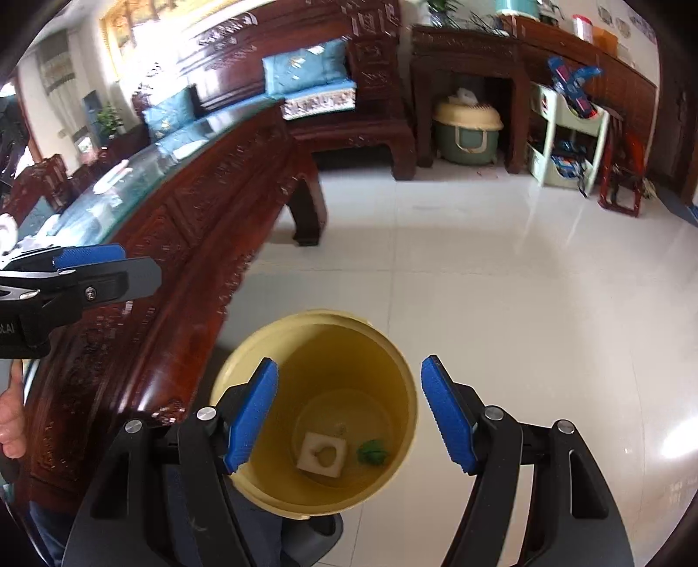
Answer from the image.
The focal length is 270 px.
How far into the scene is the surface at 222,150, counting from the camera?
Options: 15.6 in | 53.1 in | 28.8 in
15.6 in
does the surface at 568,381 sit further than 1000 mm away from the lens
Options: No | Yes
No
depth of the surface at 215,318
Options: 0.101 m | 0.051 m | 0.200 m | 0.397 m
0.397 m
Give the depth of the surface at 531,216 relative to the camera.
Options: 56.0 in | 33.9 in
33.9 in
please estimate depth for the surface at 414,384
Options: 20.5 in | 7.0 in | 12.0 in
12.0 in
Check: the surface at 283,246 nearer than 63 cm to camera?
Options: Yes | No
No
